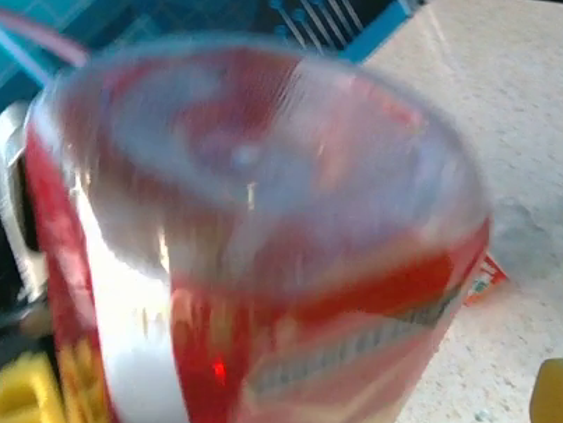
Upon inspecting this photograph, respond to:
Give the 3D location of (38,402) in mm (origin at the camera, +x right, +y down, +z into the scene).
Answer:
(-65, 51, 144)

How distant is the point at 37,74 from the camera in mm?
662

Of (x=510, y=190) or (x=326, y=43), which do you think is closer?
(x=510, y=190)

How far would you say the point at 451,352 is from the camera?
463 mm

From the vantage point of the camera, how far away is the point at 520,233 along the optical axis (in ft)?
1.625

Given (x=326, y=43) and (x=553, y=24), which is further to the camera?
(x=326, y=43)

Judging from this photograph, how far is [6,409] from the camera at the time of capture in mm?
141

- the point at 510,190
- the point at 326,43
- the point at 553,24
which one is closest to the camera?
the point at 510,190

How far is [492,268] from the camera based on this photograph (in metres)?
0.464

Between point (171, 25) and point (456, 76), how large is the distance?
372 millimetres

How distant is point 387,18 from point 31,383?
82.7cm

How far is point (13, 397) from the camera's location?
0.143 metres

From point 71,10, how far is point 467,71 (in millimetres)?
489

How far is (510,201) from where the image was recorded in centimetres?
52.0

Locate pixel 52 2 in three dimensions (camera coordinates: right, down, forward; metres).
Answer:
(-0.278, -0.255, 0.635)

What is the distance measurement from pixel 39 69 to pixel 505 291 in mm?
579

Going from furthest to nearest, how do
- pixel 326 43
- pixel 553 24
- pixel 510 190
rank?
pixel 326 43 > pixel 553 24 > pixel 510 190

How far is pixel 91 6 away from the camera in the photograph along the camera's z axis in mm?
659

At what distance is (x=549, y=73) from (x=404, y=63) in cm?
19.6

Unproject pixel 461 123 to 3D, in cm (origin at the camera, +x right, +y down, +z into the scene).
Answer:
(19.9, -9.8, 61.4)

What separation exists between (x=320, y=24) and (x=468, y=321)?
20.55 inches

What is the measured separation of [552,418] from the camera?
0.093m
